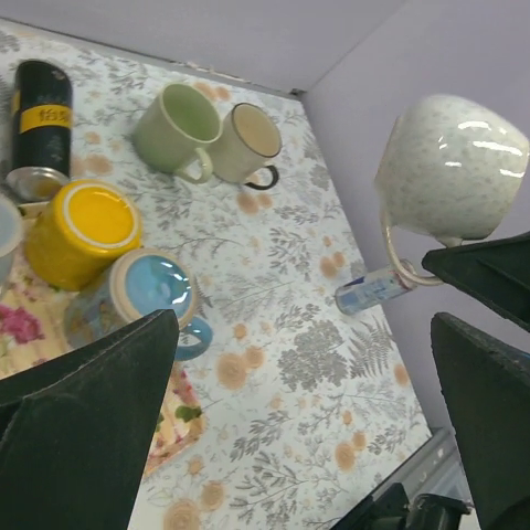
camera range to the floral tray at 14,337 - 15.6 in
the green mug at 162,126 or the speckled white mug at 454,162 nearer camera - the speckled white mug
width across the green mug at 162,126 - 3.5 in
